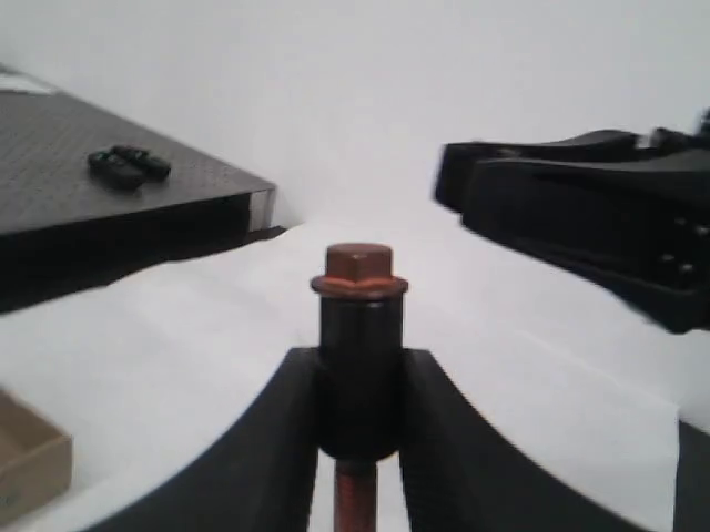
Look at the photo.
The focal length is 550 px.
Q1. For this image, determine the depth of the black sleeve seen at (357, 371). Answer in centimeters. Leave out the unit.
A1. 10.7

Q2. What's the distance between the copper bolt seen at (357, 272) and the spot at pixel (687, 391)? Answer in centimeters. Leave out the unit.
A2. 65.3

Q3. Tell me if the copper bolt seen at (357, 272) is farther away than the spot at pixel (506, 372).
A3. No.

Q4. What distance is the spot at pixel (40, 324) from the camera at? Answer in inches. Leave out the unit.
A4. 19.3

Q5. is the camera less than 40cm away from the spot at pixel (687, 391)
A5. No.

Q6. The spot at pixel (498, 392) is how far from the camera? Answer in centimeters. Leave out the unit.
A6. 53.9

